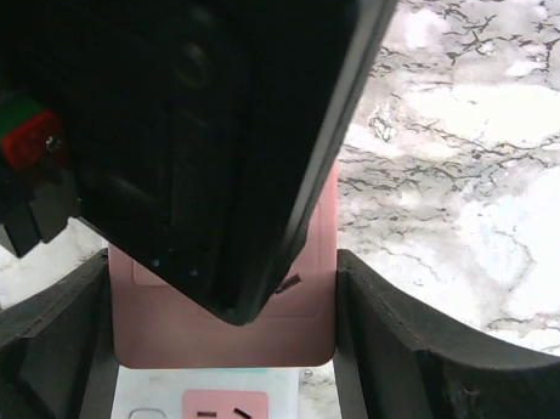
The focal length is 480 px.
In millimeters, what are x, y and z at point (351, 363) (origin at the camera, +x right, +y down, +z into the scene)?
(18, 38, 119)

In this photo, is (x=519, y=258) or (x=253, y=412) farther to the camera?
(x=519, y=258)

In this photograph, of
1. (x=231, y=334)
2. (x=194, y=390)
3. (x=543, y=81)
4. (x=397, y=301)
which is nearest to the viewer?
(x=397, y=301)

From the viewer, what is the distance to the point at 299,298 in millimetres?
124

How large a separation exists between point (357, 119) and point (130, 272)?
12.6cm

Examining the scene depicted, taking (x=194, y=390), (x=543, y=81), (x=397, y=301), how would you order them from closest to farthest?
(x=397, y=301), (x=194, y=390), (x=543, y=81)

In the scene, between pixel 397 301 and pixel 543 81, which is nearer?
pixel 397 301

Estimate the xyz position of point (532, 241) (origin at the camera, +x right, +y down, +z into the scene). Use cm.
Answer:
(11.3, 1.4, 21.9)

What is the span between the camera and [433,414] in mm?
67

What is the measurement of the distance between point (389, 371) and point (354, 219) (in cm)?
12.9

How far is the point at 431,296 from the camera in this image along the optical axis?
0.22 meters

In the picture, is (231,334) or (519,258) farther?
(519,258)

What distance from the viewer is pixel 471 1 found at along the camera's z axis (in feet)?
0.67

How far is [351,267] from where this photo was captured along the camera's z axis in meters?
0.12

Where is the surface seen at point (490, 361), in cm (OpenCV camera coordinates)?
(2.8, 2.0, 6.5)

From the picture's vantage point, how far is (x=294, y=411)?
193 mm

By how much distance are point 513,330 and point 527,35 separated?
0.13 meters

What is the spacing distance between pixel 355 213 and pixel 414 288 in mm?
44

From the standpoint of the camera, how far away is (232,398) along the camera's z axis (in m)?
0.19

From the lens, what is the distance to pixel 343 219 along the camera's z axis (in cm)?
21.3

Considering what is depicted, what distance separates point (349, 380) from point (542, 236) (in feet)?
0.46

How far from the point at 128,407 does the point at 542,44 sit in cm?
23.1

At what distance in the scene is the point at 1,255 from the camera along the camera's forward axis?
0.21 metres
